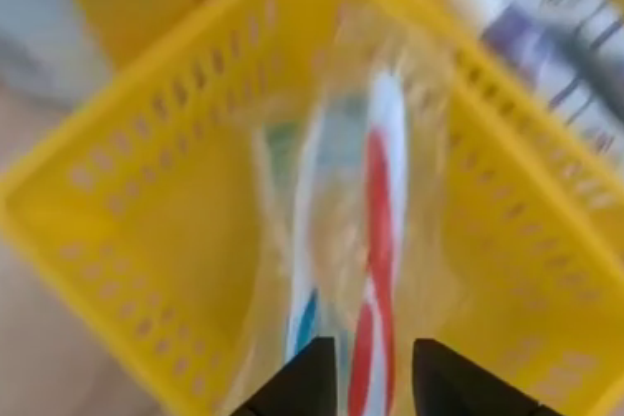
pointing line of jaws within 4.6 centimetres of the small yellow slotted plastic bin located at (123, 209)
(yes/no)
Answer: no
